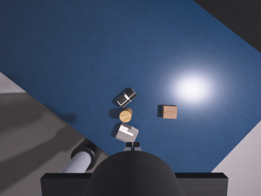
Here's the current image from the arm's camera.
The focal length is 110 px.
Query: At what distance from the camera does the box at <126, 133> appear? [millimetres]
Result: The z-distance from the camera to the box at <126, 133> is 348mm.
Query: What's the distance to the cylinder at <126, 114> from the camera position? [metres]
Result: From the viewpoint of this photo, the cylinder at <126, 114> is 0.316m away.
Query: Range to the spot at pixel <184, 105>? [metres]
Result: The spot at pixel <184, 105> sits 0.359m from the camera.
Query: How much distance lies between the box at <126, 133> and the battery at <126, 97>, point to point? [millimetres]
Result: From the box at <126, 133> to the battery at <126, 97> it is 112mm.
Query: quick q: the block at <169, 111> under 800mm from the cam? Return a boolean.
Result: True
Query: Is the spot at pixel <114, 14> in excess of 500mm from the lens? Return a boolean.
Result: False
